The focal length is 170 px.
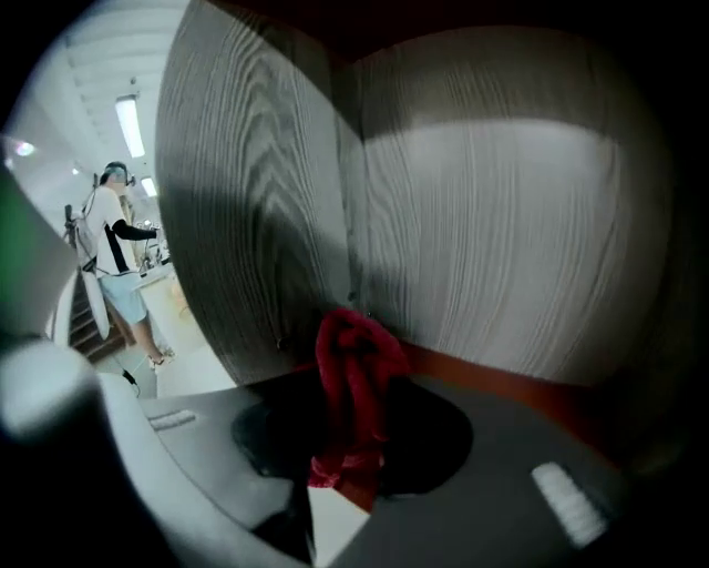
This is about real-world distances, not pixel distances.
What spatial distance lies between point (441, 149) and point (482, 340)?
14.4 centimetres

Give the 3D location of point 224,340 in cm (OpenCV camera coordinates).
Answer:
(-6.1, 2.7, 6.5)

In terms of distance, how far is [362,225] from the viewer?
136 mm

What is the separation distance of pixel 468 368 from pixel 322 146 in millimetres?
200

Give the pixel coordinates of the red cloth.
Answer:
[355, 342]

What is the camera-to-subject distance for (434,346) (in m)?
0.142

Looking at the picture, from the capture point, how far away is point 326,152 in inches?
3.58

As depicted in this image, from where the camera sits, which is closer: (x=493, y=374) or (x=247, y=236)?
(x=247, y=236)

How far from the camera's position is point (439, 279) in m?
0.120

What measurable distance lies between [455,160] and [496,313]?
10.9 cm

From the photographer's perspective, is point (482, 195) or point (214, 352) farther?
point (482, 195)

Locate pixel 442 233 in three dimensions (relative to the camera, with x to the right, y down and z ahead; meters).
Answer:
(0.062, -0.035, 0.107)

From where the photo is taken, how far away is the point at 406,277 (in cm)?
13.7

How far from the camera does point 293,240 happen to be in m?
0.087

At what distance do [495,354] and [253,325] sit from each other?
175 millimetres

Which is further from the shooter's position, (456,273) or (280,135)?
(456,273)

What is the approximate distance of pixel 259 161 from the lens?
0.062 meters

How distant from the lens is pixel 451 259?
10.9 centimetres
